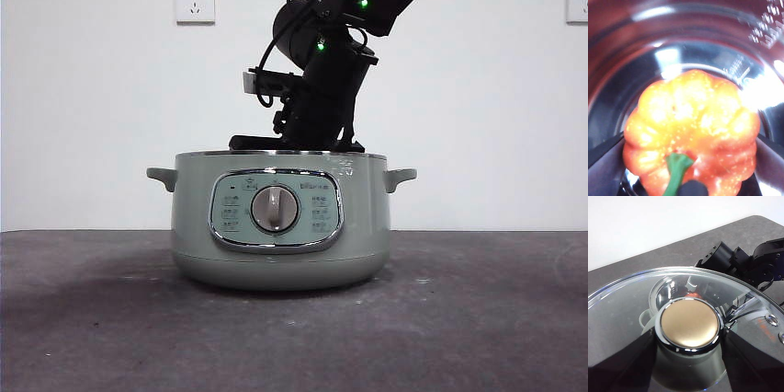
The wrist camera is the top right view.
Is the pumpkin seen at (692, 135) within a radius of 20 millimetres around the gripper fingertips? Yes or no?
no
Q: in the gripper's frame, how should the end effector translate to align with the shiny metal inner bowl seen at (605, 81)? A rough figure will do.
left: 71 millimetres and up: 28 millimetres
Approach-axis distance from fingertips to the shiny metal inner bowl seen at (605, 81), please. A rough figure will do.
approx. 35 millimetres
Relative to the gripper, how far over to the left or right is the thin green stem seen at (676, 172)? A rough figure will do.
left: 6 millimetres
